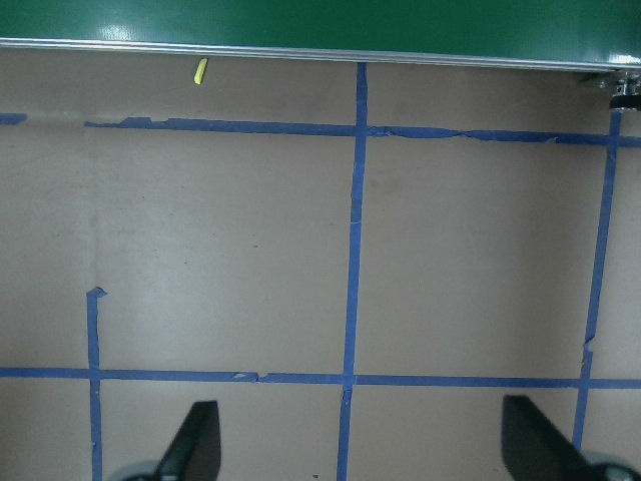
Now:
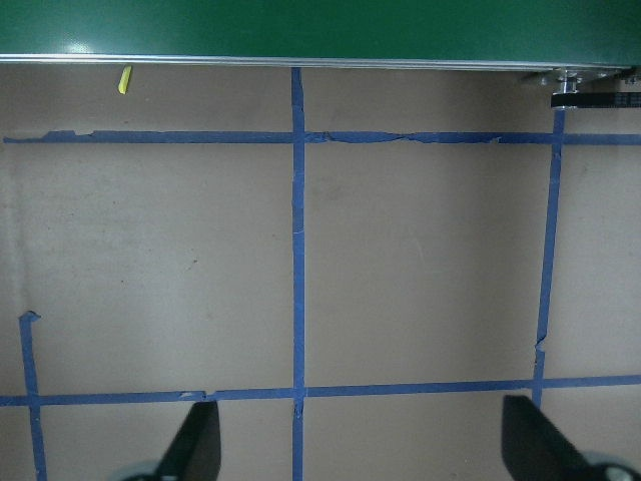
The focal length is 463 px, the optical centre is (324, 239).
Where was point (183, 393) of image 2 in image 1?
[237, 374]
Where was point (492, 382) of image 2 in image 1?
[538, 379]
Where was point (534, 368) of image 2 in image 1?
[581, 367]
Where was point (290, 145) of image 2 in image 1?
[353, 138]
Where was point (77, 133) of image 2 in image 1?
[153, 120]
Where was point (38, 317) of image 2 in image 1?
[105, 293]
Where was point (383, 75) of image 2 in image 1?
[445, 74]
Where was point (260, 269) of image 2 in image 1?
[317, 256]
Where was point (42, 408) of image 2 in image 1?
[102, 382]
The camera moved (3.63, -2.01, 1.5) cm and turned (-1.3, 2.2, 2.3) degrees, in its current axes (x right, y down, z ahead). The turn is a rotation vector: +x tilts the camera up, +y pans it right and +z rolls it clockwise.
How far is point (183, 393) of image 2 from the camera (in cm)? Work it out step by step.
In image 1: (237, 374)
Lens distortion: small
With the camera's turn undone = (237, 374) rotated by (1.3, -2.2, -2.3) degrees = (224, 367)
Parallax in x = 224 − 183 = 41 px
Pixels from centre = 224 − 324 = -100 px
Depth = (focal length × move right − pixels from centre × move ahead) / parallax = (463 × 3.63 − (-100) × 1.5) / 41 = (1680.69 − (-150)) / 41 = 1830.69 / 41 = 44.7 cm
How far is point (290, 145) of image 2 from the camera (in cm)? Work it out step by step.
In image 1: (353, 138)
Lens distortion: small
With the camera's turn undone = (353, 138) rotated by (1.3, -2.2, -2.3) degrees = (331, 126)
Parallax in x = 331 − 290 = 41 px
Pixels from centre = 331 − 324 = 7 px
Depth = (focal length × move right − pixels from centre × move ahead) / parallax = (463 × 3.63 − 7 × 1.5) / 41 = (1680.69 − 10.5) / 41 = 1670.19 / 41 = 40.7 cm
